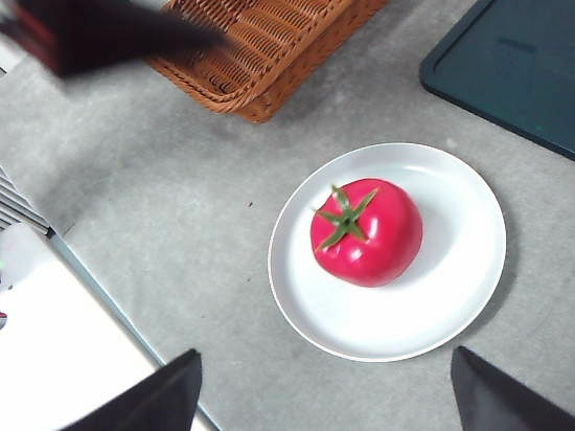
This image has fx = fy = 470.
The gripper's remaining advance to be level with the tomato at pixel (366,230) is 8.0in.
The arm's lateral step to align the jaws with the tomato at pixel (366,230) is 1.1in to the right.
